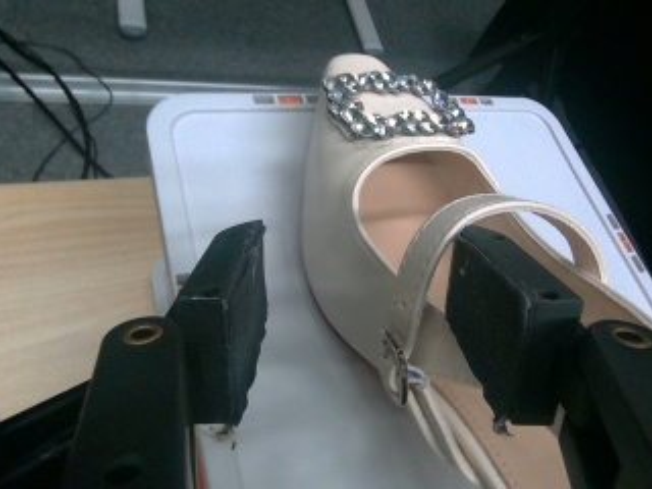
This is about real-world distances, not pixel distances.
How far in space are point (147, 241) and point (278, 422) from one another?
231mm

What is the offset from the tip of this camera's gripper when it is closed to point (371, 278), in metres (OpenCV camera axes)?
(0.006, 0.003, 0.022)

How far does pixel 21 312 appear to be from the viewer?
28.6 cm

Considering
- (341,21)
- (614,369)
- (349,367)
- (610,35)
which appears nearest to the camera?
(614,369)

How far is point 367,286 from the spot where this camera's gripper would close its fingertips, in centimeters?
2.5

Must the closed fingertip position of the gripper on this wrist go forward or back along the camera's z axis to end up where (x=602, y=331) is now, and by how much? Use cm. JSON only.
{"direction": "back", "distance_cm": 4.4}

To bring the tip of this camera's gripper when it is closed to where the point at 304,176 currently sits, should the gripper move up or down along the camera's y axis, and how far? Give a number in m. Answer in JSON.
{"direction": "up", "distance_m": 0.038}

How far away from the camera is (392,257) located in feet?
0.55

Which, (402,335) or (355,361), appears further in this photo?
(355,361)

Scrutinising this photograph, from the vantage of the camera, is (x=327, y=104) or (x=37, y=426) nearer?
(x=37, y=426)

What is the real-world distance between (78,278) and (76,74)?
1015 mm

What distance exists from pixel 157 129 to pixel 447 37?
1769 millimetres

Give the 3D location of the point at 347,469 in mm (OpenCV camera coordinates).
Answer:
(7, 76, 149)

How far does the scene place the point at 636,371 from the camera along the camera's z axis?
0.202 ft

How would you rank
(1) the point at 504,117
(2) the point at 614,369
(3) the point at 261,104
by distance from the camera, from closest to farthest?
(2) the point at 614,369 → (3) the point at 261,104 → (1) the point at 504,117

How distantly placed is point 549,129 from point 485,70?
49.14 inches

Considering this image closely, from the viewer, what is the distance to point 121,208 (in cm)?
33.9

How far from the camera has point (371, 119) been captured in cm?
16.5

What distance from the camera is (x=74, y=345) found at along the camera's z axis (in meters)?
0.29

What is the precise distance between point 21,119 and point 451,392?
3.934ft

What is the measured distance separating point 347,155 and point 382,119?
20 mm

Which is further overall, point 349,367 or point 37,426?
point 349,367

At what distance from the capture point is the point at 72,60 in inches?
43.72

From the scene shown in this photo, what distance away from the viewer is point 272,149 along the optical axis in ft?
0.64

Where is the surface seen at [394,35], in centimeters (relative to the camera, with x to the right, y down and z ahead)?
(24.4, -75.1, 159.0)

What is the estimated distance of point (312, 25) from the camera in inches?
58.29

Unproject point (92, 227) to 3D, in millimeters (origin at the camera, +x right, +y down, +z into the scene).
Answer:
(-174, -13, 325)
